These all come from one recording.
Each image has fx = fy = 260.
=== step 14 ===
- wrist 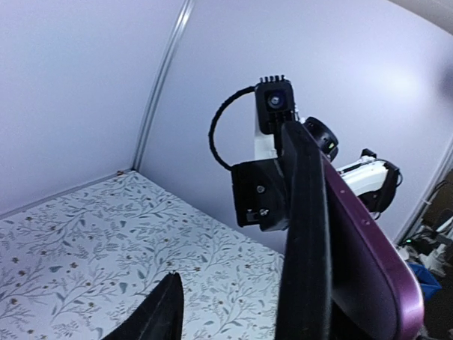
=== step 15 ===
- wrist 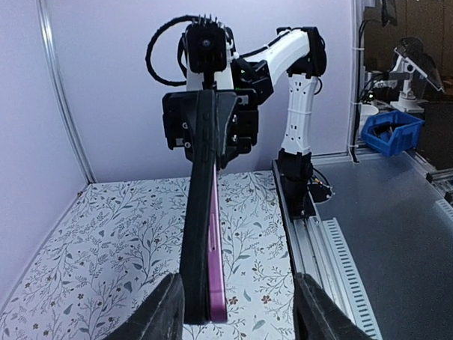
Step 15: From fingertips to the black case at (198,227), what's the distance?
Roughly 3.5 centimeters.
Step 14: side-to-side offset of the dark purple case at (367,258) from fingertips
3.8 centimeters to the right.
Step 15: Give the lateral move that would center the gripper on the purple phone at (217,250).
1.0 centimeters to the left.
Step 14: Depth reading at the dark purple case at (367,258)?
Roughly 6.4 centimeters.
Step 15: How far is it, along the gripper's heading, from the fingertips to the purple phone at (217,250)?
Roughly 2.1 centimeters.
